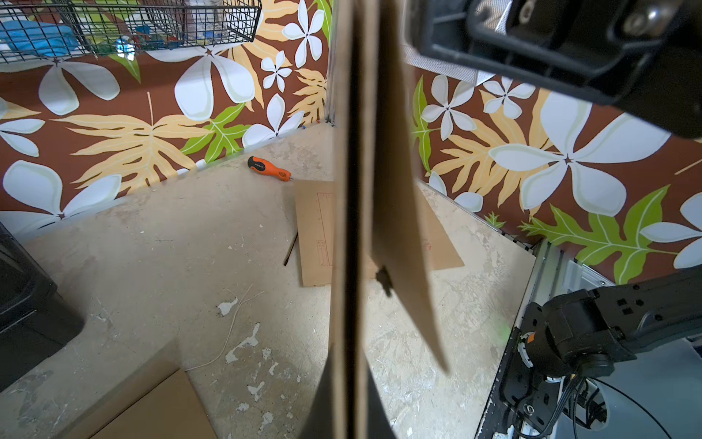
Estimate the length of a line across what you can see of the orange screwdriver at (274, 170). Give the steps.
Physical size ≈ 11.0 cm
Edge pixels: (247, 161), (291, 176)
Size in the image = √((291 − 247)² + (176 − 161)²) = 46 px
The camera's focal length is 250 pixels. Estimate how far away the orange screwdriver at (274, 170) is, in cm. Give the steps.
Distance = focal length × physical size ÷ size in the image = 250 × 11.0 ÷ 46 = 59.8 cm
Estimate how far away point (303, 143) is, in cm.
73.4
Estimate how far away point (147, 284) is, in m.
0.40
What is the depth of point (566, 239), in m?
0.57
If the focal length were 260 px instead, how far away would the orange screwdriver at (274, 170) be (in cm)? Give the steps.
Distance = focal length × physical size ÷ size in the image = 260 × 11.0 ÷ 46 = 62.2 cm
